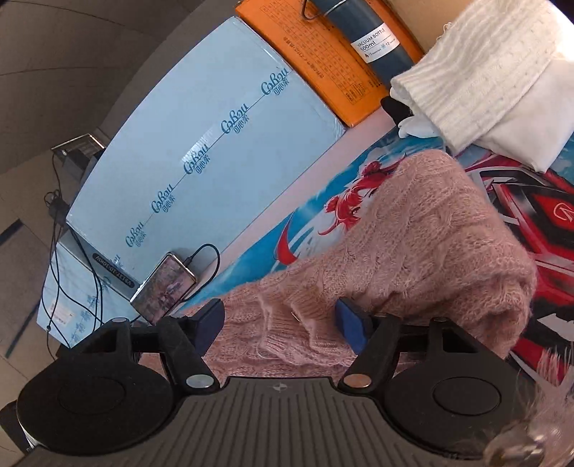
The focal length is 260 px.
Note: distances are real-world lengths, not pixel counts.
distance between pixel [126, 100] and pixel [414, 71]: 4.48 metres
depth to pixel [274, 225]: 0.37 metres
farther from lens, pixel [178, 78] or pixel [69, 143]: Pixel [69, 143]
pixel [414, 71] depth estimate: 0.19 metres
